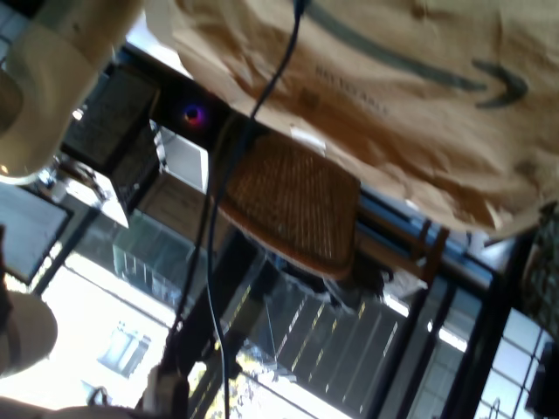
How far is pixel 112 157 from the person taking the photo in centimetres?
188.4

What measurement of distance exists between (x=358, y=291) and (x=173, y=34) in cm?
176.5

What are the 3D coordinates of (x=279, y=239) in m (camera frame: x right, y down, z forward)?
(0.008, 0.081, 1.616)

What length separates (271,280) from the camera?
10.554 feet

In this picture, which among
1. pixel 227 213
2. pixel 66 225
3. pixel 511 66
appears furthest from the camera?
pixel 66 225

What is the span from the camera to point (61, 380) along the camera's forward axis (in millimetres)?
3060

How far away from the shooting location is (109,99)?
1939 millimetres

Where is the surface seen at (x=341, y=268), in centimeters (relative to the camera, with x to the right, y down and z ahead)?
(20.7, 17.8, 170.1)

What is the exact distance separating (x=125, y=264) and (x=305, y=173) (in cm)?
157.2

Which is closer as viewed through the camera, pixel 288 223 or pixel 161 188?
pixel 288 223

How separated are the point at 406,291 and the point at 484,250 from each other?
1.853ft

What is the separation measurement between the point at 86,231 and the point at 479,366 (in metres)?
2.130

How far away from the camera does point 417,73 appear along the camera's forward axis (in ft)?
1.791

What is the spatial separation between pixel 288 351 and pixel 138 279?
1.032 metres

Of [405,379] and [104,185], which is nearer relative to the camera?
[104,185]

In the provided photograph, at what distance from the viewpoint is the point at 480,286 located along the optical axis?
309.7cm

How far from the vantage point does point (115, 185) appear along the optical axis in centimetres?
200.9

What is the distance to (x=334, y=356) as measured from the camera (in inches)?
130.23

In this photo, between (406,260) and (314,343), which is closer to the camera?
(406,260)

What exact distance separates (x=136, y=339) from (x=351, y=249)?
1.825 meters

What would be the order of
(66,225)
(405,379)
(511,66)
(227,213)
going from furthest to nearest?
(405,379) → (66,225) → (227,213) → (511,66)

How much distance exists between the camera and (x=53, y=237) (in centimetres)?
215.5

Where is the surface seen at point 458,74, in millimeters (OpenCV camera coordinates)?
(177, -136, 525)
